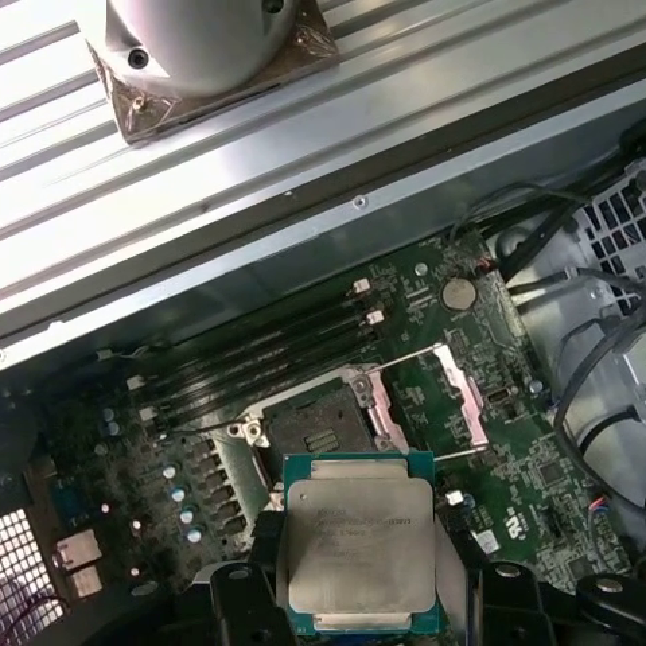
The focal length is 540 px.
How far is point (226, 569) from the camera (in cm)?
11.7
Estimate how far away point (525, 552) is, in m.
0.321
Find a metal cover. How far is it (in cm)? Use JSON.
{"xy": [361, 534], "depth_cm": 15.4}
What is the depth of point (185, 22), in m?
0.298
